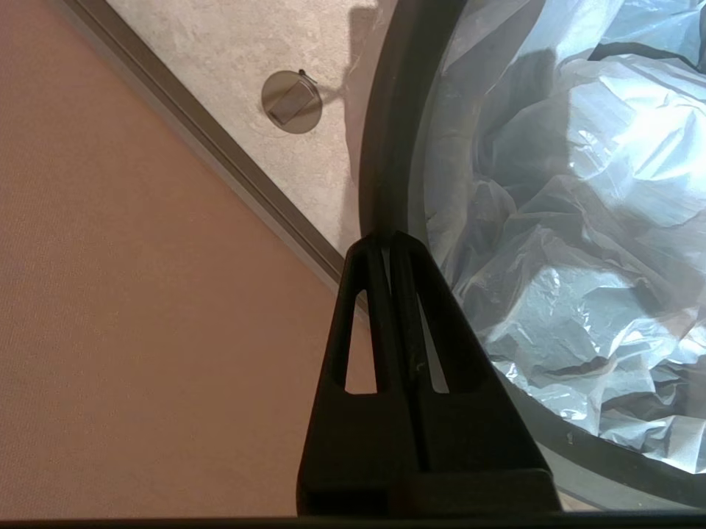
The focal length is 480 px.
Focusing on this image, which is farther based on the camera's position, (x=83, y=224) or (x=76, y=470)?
(x=83, y=224)

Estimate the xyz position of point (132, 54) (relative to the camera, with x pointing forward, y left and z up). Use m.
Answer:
(0.436, 0.204, 0.194)

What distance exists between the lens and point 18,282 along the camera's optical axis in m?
0.30

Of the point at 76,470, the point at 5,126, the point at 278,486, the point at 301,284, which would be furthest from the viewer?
the point at 301,284

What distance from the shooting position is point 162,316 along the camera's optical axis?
0.37m

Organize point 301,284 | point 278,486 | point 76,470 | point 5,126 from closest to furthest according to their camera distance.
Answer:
1. point 76,470
2. point 5,126
3. point 278,486
4. point 301,284

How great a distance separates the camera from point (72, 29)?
0.40 meters

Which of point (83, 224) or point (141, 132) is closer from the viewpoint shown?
point (83, 224)

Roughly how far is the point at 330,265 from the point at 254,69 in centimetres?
21.8

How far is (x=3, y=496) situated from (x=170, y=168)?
275mm

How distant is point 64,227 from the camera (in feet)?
1.11

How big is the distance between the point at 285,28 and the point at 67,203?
8.86 inches

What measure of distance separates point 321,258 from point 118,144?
233mm

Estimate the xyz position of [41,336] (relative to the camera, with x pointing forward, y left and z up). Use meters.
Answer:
(0.303, 0.202, -0.047)

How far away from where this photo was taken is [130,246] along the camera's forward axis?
1.222 feet

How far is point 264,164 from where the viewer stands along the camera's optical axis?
506mm

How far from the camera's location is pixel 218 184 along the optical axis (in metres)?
0.46

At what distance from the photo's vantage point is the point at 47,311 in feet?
1.02

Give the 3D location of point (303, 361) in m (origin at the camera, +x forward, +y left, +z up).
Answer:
(0.458, 0.048, -0.094)

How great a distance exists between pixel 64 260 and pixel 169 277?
79 millimetres

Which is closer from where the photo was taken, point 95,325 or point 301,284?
point 95,325

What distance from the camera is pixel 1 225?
0.31m

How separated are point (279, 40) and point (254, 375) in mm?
292
